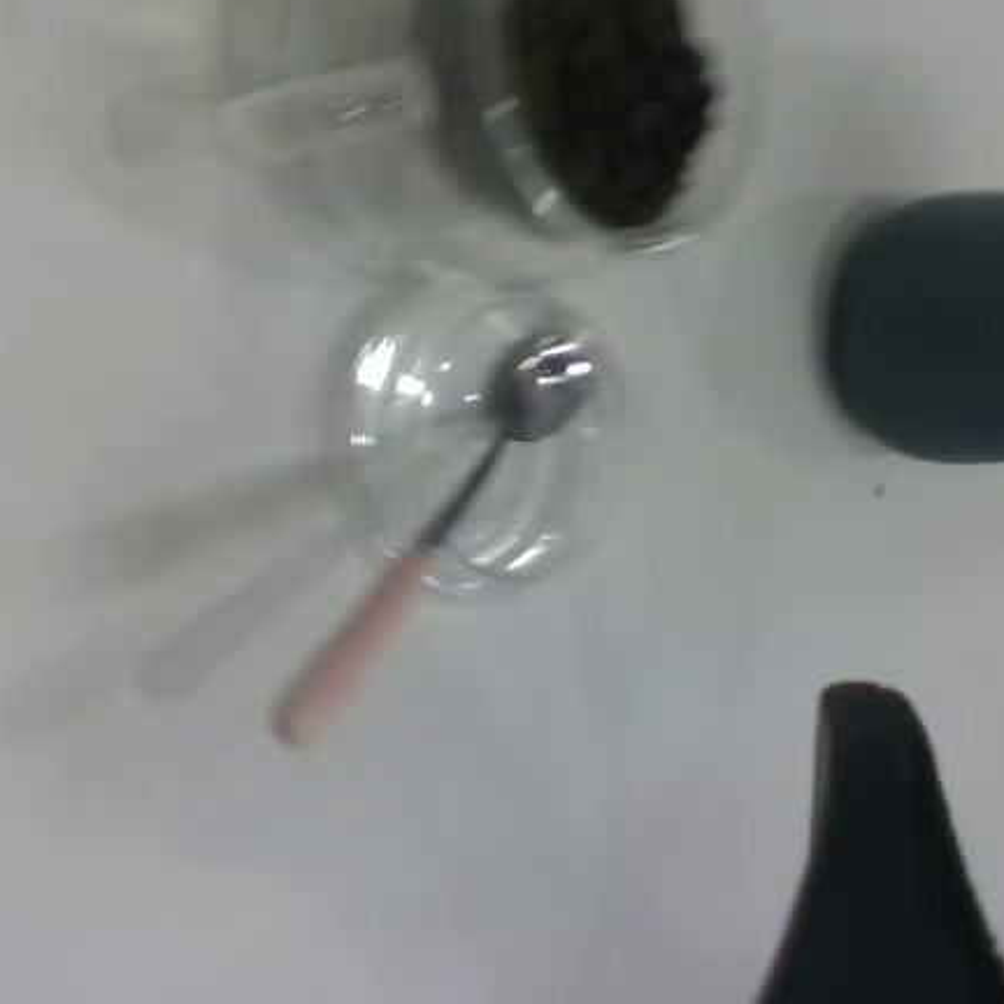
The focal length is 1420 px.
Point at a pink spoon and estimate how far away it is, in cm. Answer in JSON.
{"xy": [431, 554], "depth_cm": 38.1}
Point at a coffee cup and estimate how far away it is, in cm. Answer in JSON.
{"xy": [507, 75], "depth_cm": 29.0}
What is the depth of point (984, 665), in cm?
58.4
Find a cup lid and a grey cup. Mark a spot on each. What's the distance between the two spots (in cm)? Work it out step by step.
Cup lid: at (463, 435), depth: about 38.5 cm
Grey cup: at (986, 324), depth: about 43.7 cm
Offset in the image plane: about 15.8 cm
Depth offset = 43.7 - 38.5 = 5.2 cm
Total distance = sqrt(offset in the image plane^2 + depth offset^2) = sqrt(15.8^2 + 5.2^2) = 16.6 cm
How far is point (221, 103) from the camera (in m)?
0.327
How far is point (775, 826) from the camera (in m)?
0.496
